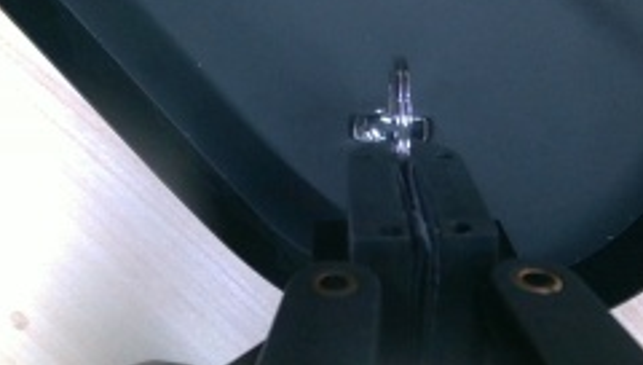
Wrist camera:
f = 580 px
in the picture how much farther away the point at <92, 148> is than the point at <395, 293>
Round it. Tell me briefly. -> Just about 10 centimetres.
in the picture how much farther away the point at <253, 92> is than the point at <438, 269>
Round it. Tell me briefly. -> Just about 9 centimetres.
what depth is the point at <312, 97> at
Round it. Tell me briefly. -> I'd say 17 centimetres.
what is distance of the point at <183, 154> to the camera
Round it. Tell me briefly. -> Around 18 centimetres.
